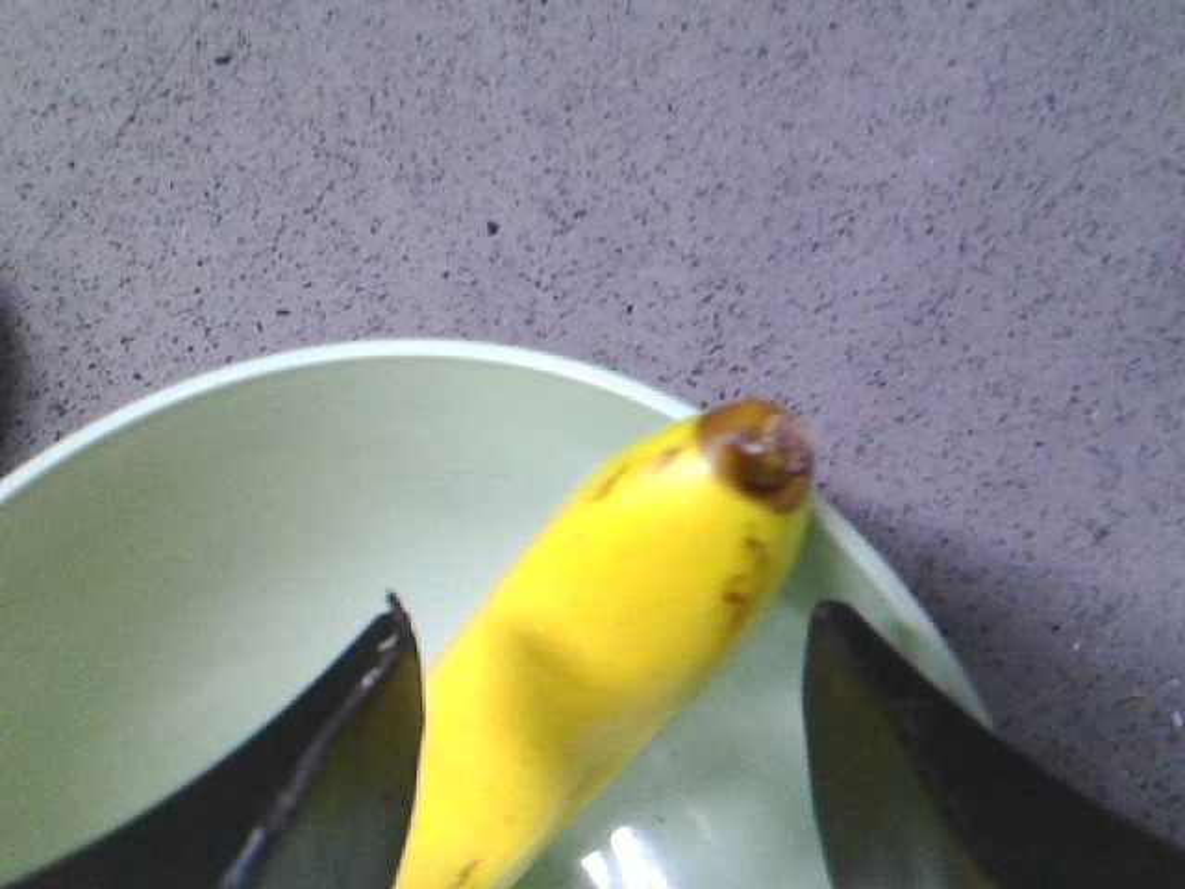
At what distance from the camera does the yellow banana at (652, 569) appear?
0.134 metres

